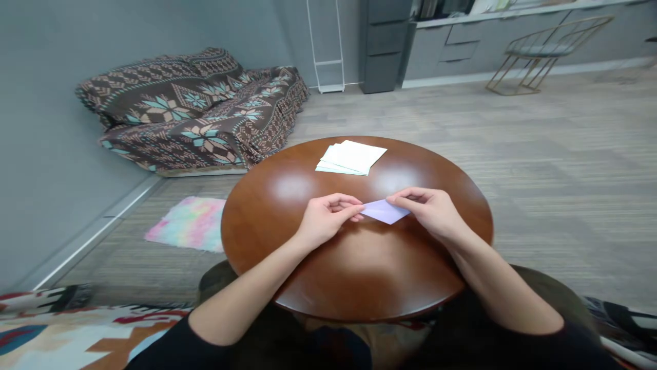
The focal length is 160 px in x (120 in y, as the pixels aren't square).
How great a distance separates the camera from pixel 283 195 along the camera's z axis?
0.425m

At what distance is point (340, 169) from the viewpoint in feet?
1.475

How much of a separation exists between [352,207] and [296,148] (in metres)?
0.380

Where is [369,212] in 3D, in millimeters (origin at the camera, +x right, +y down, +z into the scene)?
(59, 60, 277)

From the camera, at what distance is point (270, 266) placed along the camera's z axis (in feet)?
0.711

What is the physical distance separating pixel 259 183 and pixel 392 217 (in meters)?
0.373

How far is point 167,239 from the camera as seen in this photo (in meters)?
1.031

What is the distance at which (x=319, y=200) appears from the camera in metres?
0.264

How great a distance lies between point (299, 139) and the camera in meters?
1.764

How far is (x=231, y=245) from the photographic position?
1.048ft

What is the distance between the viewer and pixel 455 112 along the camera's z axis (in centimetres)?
203.3

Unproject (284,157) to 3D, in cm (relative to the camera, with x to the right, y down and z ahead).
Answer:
(-16.1, -12.0, 51.7)

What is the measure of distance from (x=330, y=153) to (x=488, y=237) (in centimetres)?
43.8

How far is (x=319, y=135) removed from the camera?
1.741 m

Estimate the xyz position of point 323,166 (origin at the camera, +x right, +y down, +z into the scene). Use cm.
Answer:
(-3.3, -7.3, 46.2)
